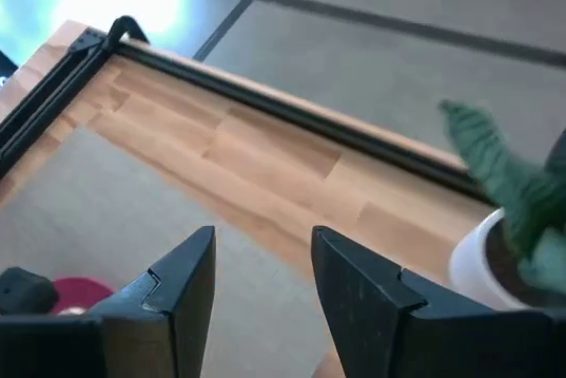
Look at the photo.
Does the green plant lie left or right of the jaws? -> right
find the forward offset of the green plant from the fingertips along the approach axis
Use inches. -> 4.0
